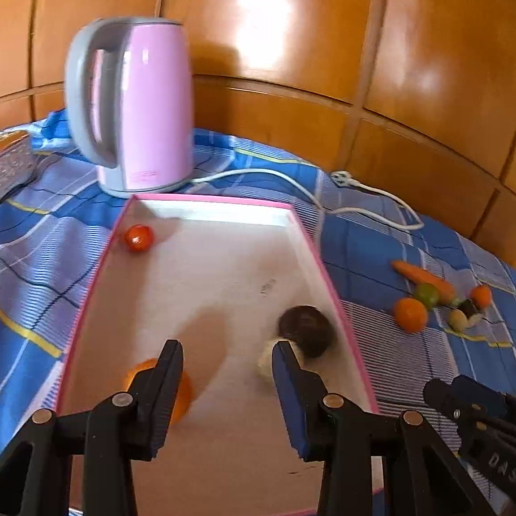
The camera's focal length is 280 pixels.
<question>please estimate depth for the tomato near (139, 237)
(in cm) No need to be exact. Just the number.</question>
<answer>25</answer>
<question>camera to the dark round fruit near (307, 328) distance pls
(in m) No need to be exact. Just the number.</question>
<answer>0.19</answer>
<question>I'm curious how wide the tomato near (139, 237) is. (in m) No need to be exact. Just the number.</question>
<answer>0.03</answer>
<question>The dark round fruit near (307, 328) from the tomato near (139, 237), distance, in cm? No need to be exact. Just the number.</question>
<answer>17</answer>
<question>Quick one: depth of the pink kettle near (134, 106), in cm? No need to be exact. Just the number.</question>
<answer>26</answer>
